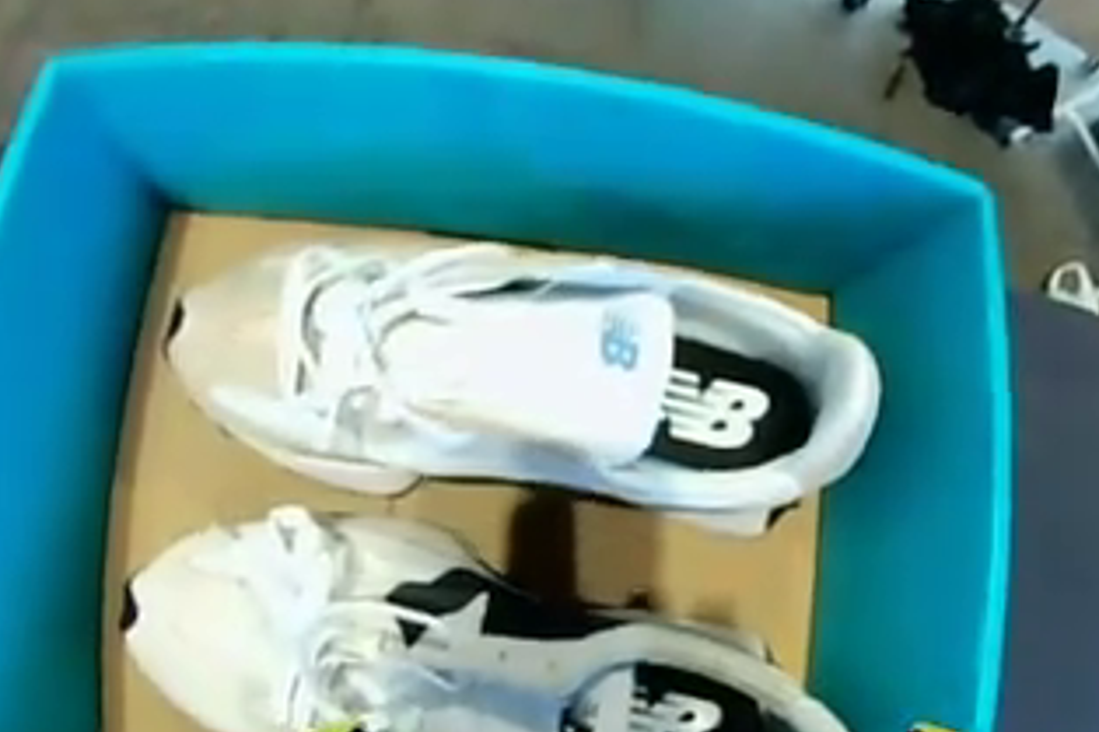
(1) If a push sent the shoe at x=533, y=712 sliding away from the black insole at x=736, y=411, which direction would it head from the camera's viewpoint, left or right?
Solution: left
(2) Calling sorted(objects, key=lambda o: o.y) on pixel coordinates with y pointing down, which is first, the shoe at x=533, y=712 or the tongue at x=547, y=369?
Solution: the tongue
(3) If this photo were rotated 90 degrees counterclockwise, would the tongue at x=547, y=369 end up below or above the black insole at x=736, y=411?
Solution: below
